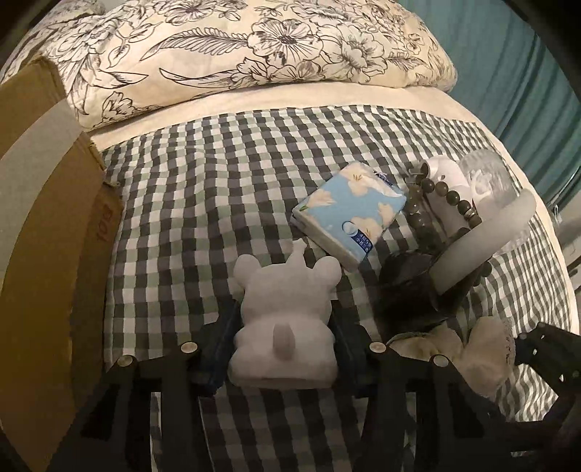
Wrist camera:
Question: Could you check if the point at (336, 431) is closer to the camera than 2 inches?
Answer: No.

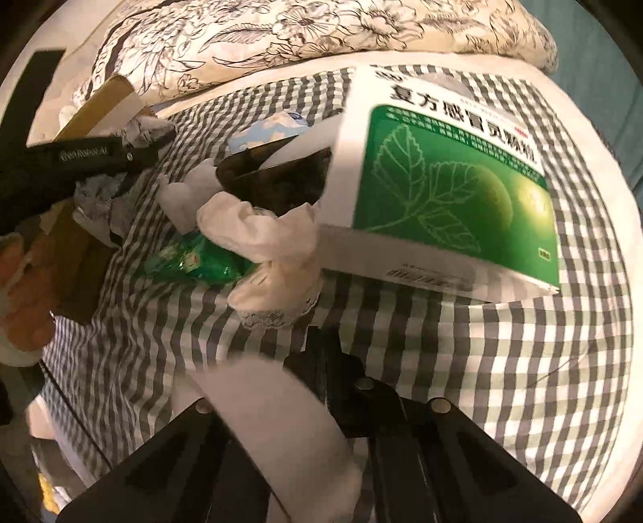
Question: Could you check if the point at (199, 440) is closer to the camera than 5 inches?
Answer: Yes.

